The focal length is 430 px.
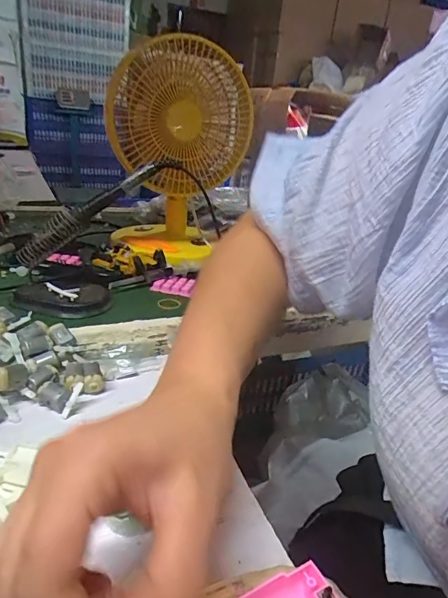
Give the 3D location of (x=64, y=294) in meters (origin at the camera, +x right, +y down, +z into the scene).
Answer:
(-0.195, -0.005, 0.526)

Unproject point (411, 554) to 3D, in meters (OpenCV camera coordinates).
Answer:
(0.135, 0.184, 0.311)

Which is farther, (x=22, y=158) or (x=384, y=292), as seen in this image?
(x=22, y=158)

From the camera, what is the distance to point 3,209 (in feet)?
2.808

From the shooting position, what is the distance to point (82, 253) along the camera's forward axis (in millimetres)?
706

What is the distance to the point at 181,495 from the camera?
0.165 m

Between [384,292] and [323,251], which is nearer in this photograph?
[384,292]

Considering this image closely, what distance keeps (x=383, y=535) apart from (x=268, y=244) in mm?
241

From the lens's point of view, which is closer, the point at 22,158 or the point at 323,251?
the point at 323,251

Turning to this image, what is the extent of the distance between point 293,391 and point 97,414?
1.828 feet

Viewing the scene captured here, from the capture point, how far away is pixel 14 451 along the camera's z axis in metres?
0.318

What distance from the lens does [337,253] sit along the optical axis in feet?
1.002

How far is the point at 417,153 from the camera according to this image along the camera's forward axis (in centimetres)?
23.1

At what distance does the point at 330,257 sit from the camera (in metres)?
0.307

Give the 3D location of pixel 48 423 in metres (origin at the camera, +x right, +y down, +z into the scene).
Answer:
(-0.145, 0.103, 0.356)

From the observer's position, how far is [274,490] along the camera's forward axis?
2.567 feet

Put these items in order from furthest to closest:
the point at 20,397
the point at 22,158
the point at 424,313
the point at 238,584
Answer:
1. the point at 22,158
2. the point at 20,397
3. the point at 424,313
4. the point at 238,584

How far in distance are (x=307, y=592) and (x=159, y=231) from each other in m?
0.683

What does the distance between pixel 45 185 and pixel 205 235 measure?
0.580 m

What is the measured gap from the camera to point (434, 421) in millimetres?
231

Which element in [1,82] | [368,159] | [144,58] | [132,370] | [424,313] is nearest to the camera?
[424,313]

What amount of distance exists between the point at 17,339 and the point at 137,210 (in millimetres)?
605

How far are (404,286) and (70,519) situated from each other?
20.0 centimetres
